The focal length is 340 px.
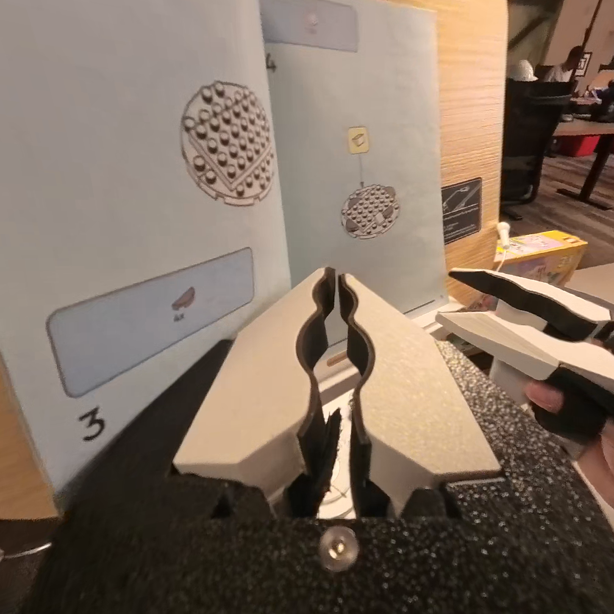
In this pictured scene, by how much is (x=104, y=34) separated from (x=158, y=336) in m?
0.06

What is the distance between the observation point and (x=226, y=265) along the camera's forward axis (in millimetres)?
104

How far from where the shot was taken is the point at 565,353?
0.17 meters

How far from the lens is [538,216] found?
2.74 m

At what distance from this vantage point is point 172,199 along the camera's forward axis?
8.7cm

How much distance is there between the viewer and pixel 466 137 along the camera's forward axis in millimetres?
222

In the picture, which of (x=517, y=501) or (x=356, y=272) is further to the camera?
(x=356, y=272)

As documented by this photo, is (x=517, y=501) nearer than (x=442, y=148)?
Yes

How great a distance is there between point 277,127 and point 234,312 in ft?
0.30

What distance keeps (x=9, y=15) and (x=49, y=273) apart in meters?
0.04

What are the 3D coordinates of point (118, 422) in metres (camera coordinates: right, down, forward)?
(-0.043, 0.026, 0.082)

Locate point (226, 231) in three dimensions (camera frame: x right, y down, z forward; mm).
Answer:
(-23, -22, 102)

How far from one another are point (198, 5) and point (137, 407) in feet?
0.32

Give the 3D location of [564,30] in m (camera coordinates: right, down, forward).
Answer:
(3.745, -4.012, 4.691)

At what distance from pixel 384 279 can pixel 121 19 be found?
0.17m

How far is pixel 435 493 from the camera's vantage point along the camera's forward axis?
5.8cm

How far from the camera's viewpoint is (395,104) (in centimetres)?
18.3

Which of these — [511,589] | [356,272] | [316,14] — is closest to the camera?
[511,589]

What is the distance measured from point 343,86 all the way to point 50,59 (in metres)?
0.13

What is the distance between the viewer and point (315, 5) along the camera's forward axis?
14.9cm

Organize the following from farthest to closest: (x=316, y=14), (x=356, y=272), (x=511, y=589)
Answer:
1. (x=356, y=272)
2. (x=316, y=14)
3. (x=511, y=589)

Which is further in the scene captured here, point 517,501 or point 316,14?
point 316,14

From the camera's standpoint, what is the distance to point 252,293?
113 mm
